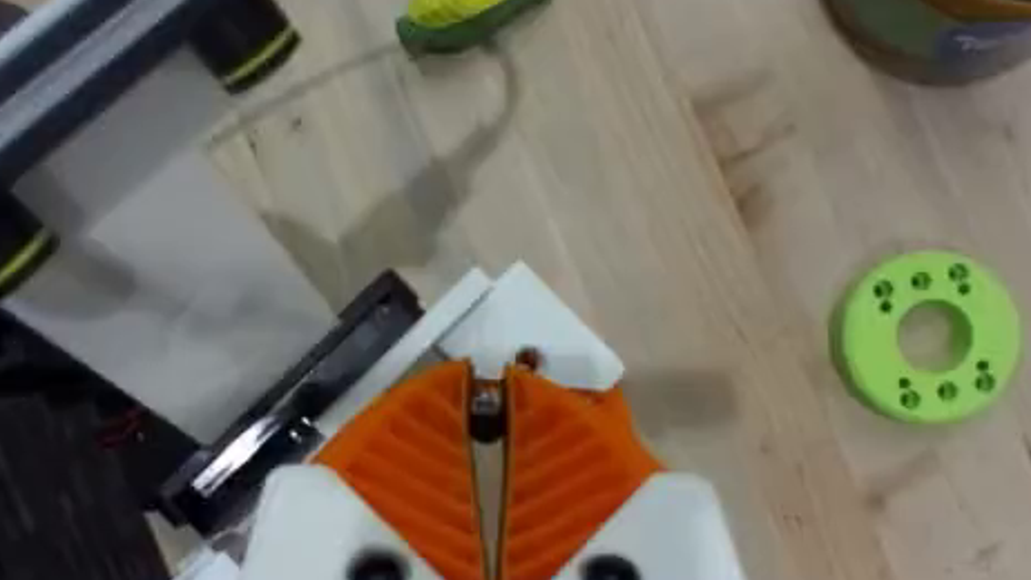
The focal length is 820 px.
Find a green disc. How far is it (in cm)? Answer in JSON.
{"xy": [931, 277], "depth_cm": 41.1}
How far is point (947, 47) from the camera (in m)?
0.40
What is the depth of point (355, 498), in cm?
13.1
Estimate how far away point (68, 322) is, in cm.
18.5
